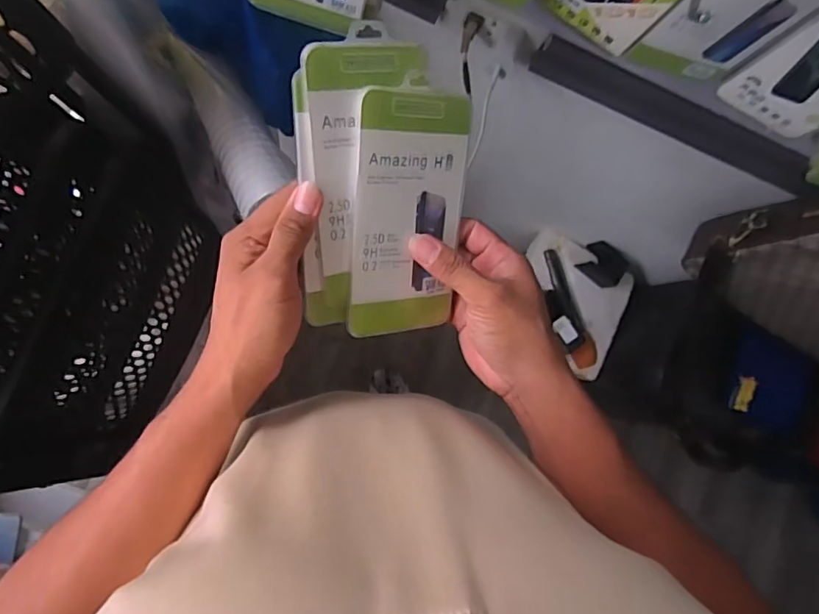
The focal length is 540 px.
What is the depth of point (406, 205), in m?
0.37
